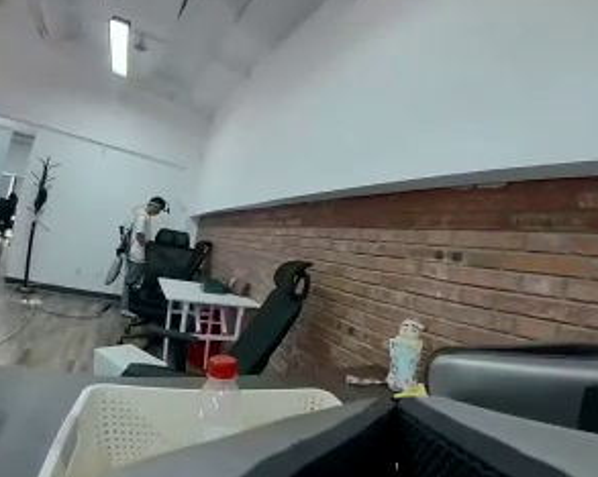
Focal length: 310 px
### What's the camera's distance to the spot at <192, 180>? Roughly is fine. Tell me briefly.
In camera coordinates, the spot at <192, 180> has a depth of 16ft.

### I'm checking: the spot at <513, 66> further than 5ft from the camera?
no

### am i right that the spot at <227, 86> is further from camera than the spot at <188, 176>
no

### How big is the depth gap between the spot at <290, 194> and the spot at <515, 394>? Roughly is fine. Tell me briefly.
The extra depth of the spot at <290, 194> over the spot at <515, 394> is 5ft.

